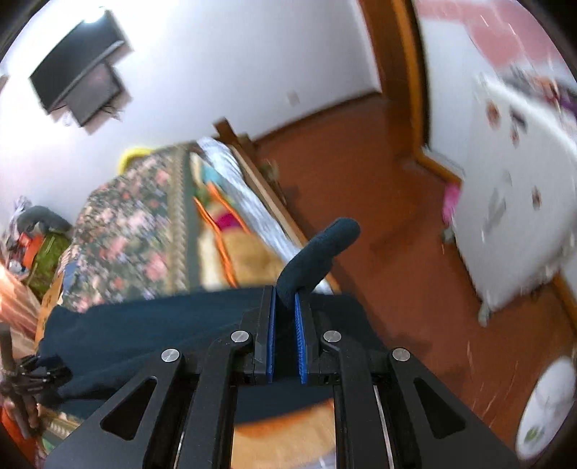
Need depth of pixel (237,218) from the camera.
Answer:
approximately 38.9 cm
100 cm: is pixel (266,61) farther than that from the camera? True or false?
Answer:
true
Now find how far pixel (266,61) is from pixel (237,218).
Answer:
approximately 149.0 cm
If I drew a straight line from pixel (180,190) to pixel (375,310), how long would it be?
Answer:
approximately 68.8 cm
